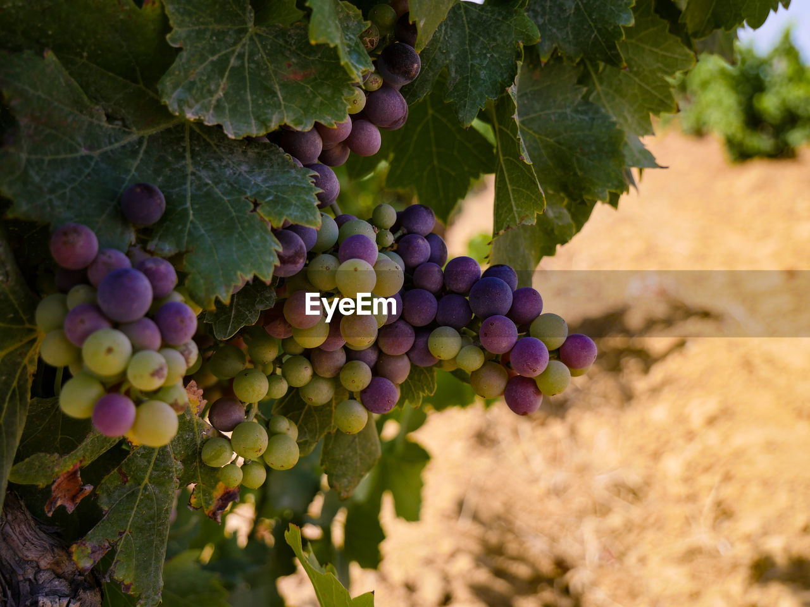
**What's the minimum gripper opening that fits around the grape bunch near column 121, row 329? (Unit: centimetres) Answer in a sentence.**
The physical width of the grape bunch near column 121, row 329 comes out to 4.5 centimeters.

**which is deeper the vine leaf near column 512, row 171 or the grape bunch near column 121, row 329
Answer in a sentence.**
Seen from the camera, of the vine leaf near column 512, row 171 and the grape bunch near column 121, row 329 the further one is the vine leaf.

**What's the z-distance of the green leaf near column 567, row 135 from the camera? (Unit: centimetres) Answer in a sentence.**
The distance from the camera to the green leaf near column 567, row 135 comes out to 44.4 centimeters.

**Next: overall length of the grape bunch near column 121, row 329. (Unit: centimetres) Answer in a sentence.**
In real life, the grape bunch near column 121, row 329 is about 7.2 centimeters long.

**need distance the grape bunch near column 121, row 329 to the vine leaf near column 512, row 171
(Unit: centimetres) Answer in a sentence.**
The vine leaf near column 512, row 171 lies at a distance from the grape bunch near column 121, row 329 of about 18.4 centimeters.

